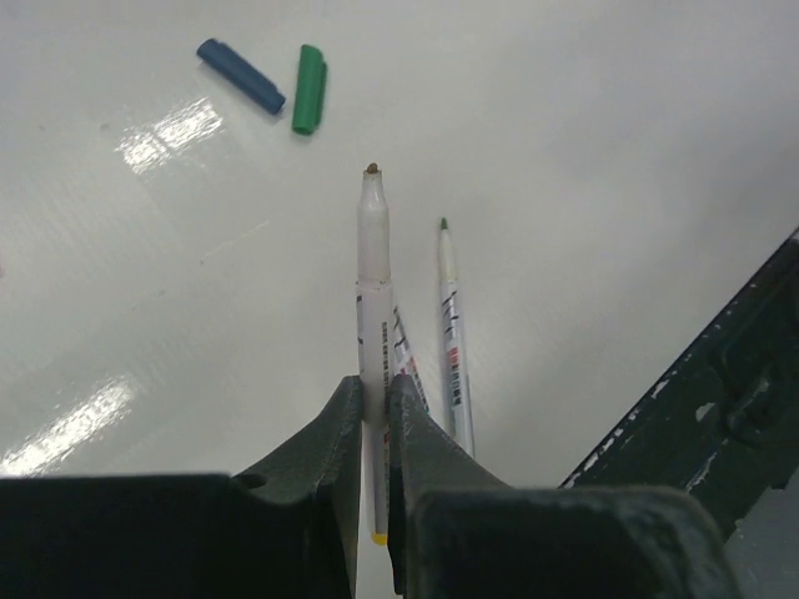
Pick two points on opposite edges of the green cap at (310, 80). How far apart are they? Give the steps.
Real size ≈ 4.3 cm
Edges: (304, 133), (315, 48)
Size in the image = √((315 − 304)² + (133 − 48)²) = 86 px
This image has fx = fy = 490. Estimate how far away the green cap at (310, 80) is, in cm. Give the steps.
Depth = focal length × real size ÷ size in the image = 490 × 4.3 ÷ 86 = 24.5 cm
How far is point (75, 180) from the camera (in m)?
0.206
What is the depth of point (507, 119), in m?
0.282
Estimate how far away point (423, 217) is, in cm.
26.0
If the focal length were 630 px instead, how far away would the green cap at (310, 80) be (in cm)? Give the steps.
Depth = focal length × real size ÷ size in the image = 630 × 4.3 ÷ 86 = 31.5 cm
